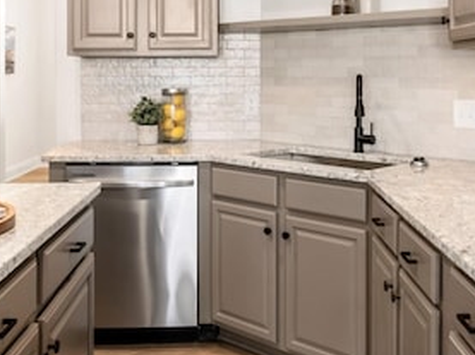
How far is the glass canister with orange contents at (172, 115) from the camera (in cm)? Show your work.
Edges: (176, 87), (172, 144)
True size ≈ 32.1 cm
Size in pixels = sqrt((176 - 172)^2 + (144 - 87)^2) = 57 px
Focal length ≈ 620 px
Depth = focal length * true size / size in pixels = 620 * 32.1 / 57 = 349.2 cm
